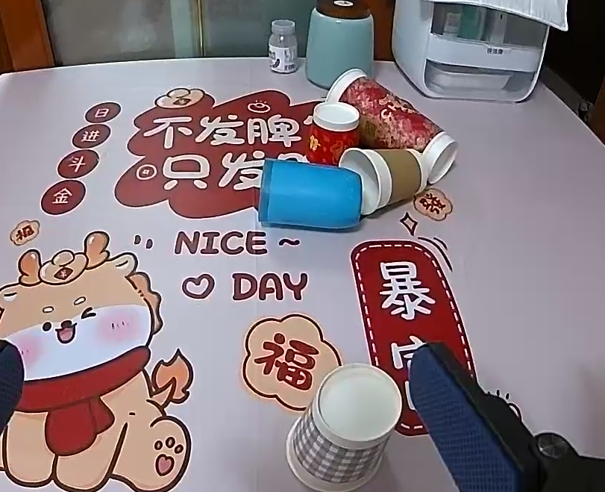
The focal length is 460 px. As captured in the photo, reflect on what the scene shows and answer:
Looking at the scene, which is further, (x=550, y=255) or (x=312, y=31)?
(x=312, y=31)

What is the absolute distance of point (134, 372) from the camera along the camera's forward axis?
1.152ft

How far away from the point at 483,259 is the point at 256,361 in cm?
27.1

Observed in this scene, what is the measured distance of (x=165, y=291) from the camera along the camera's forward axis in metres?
0.413

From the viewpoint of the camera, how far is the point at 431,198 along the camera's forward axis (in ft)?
1.777

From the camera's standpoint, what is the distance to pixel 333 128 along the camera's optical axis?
1.651 feet

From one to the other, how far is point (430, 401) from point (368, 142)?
1.596 feet

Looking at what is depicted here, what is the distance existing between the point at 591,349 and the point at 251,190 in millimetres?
421

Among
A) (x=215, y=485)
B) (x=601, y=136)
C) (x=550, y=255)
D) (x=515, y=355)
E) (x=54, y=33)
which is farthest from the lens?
(x=601, y=136)

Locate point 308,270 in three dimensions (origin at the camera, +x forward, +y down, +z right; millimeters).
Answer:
(448, 24, 6)

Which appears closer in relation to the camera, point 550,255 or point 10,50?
point 550,255

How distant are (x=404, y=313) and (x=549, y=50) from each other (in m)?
3.409

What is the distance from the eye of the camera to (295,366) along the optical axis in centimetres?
37.3

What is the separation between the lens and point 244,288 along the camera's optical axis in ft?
1.396

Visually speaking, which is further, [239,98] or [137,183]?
[239,98]

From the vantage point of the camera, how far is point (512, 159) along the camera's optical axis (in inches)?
24.54

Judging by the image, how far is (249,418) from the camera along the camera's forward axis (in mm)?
337

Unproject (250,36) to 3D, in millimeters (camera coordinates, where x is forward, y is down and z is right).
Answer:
(824, -405, -90)

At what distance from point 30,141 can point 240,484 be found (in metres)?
0.552

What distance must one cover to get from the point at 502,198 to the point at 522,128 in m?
0.221

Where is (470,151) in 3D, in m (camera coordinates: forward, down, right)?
(0.625, -0.131, 0.247)

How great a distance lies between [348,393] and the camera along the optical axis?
0.270m

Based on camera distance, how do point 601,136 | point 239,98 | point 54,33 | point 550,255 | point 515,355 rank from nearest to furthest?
point 515,355 → point 550,255 → point 239,98 → point 54,33 → point 601,136
